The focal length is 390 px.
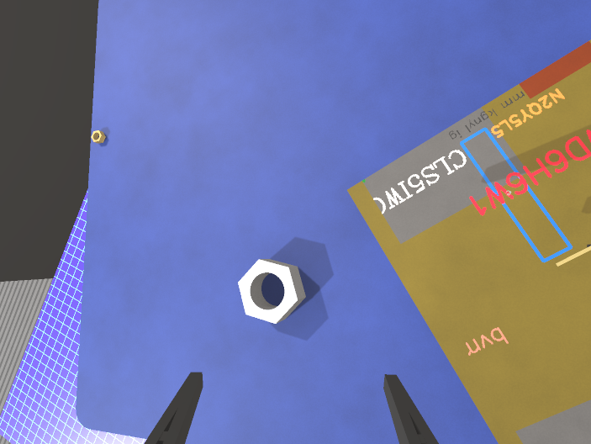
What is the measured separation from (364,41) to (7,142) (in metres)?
0.557

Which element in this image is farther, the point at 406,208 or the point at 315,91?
the point at 315,91

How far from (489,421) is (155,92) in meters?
0.331

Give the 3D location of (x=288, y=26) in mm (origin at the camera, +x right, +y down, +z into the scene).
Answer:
(-5, -149, 293)

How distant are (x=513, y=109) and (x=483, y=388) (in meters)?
0.154

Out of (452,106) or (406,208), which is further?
(452,106)

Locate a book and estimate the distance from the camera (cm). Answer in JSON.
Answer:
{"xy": [509, 251], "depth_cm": 20.9}

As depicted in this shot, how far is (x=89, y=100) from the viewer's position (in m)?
0.662

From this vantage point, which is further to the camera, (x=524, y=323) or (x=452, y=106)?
(x=452, y=106)

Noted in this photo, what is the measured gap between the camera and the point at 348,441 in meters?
0.255

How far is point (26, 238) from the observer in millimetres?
653

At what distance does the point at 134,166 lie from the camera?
1.065 feet

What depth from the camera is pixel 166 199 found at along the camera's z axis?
0.313 metres

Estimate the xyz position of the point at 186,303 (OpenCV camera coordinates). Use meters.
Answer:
(-0.085, 0.063, 0.300)

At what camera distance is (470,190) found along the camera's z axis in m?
0.217

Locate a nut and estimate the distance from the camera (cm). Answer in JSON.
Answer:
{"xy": [256, 297], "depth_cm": 27.1}

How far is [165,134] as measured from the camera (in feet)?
1.045

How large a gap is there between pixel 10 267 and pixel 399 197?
27.14 inches

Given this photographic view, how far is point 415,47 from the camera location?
26.4 cm
